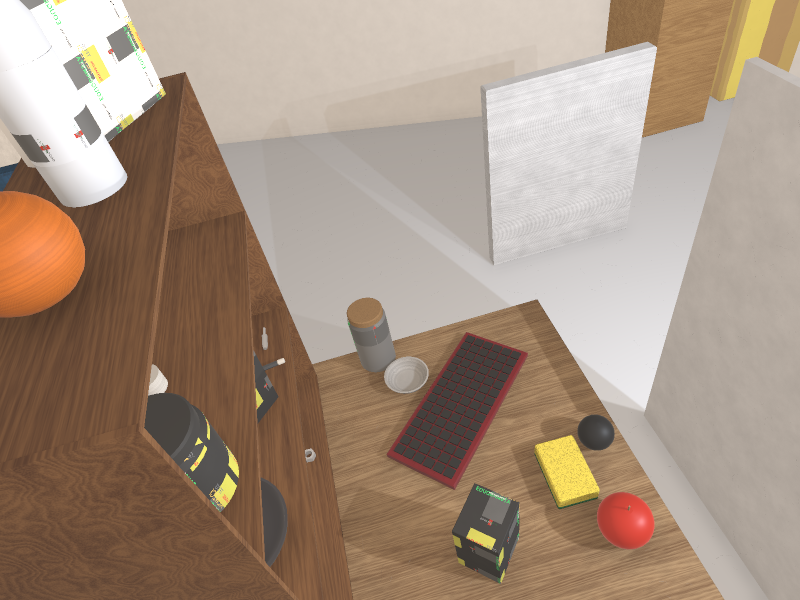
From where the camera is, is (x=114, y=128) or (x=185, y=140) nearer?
(x=114, y=128)

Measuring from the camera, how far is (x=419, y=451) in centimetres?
92.2

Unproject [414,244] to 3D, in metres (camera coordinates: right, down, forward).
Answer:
(0.062, -0.238, 2.349)

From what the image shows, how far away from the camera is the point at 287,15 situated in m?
2.743

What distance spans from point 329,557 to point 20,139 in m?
0.683

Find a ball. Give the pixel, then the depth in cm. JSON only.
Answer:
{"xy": [596, 432], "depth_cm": 85.6}

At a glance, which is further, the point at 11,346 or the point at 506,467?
the point at 506,467

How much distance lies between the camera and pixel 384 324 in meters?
1.000

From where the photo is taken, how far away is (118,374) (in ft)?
1.058

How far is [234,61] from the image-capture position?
9.620ft

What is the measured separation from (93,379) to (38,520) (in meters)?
0.089

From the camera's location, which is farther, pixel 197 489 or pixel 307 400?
pixel 307 400

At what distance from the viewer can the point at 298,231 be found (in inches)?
100.27

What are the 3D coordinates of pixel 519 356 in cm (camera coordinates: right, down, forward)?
(22.4, 10.6, 102.7)

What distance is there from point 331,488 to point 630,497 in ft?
1.514

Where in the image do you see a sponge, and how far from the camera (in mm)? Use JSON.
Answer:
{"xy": [566, 472], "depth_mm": 842}

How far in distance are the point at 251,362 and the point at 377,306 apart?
42.7 cm

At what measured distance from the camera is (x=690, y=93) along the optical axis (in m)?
2.541

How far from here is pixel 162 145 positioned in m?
0.529
